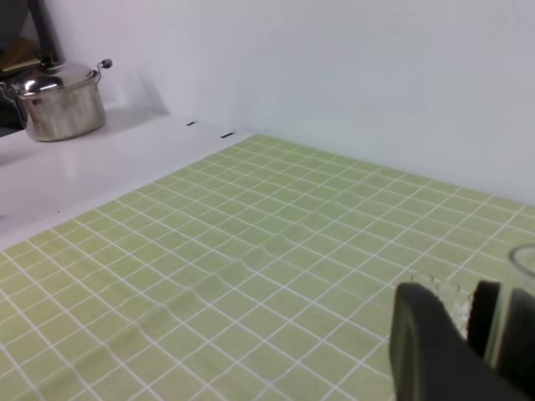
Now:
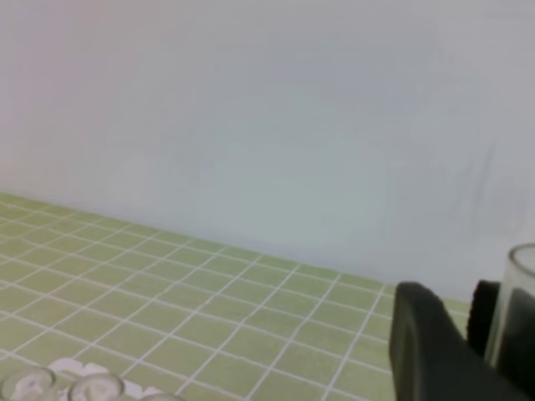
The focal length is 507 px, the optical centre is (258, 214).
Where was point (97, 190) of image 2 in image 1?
[400, 151]
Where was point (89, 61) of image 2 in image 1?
[407, 48]
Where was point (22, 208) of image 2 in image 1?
[337, 164]
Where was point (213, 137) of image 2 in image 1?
[522, 112]
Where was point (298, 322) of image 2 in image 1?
out of view
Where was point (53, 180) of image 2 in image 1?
[360, 142]
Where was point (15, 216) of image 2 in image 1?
[336, 172]
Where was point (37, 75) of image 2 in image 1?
[356, 59]
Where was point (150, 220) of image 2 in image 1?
[447, 177]
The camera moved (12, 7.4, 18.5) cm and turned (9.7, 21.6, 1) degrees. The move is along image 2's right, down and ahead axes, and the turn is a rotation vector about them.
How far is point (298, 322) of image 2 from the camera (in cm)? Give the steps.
Same point in image 1: out of view, so can't triangulate
Depth ≈ 45.0 cm
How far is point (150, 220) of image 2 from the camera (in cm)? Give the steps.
Same point in image 1: (447, 177)
Lens distortion: small
With the camera's turn undone = (447, 177) rotated by (-9.7, -21.6, -1) degrees = (248, 262)
Shift in x = 248 - 150 = 98 px
Pixels from centre = 248 - 258 = -10 px
Depth = (focal length * move right - pixels from centre * move ahead) / shift = (507 * 12 - (-10) * 18.5) / 98 = (6084 - (-185)) / 98 = 6269 / 98 = 64.0 cm
